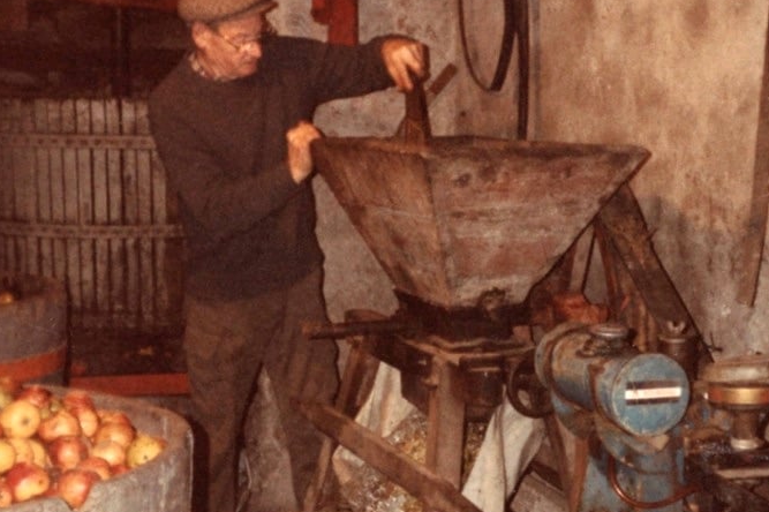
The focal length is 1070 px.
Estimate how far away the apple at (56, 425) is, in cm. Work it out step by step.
Endpoints: (38, 431), (79, 424)
Physical size ≈ 12.7 cm
Apparent size = √((79 - 38)² + (431 - 424)²) = 42 px
Distance from the camera = focal length × physical size / apparent size = 1070 × 12.7 / 42 = 323.5 cm
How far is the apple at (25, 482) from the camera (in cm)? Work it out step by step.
Endpoints: (5, 482), (51, 482)
Physical size ≈ 12.2 cm
Apparent size = 51 - 5 = 46 px
Distance from the camera = focal length × physical size / apparent size = 1070 × 12.2 / 46 = 283.8 cm
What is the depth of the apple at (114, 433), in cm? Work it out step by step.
Endpoints: (94, 435), (135, 435)
Physical size ≈ 12.4 cm
Apparent size = 135 - 94 = 41 px
Distance from the camera = focal length × physical size / apparent size = 1070 × 12.4 / 41 = 323.6 cm
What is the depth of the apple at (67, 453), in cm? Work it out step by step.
Endpoints: (48, 452), (87, 452)
Physical size ≈ 11.5 cm
Apparent size = 87 - 48 = 39 px
Distance from the camera = focal length × physical size / apparent size = 1070 × 11.5 / 39 = 315.5 cm
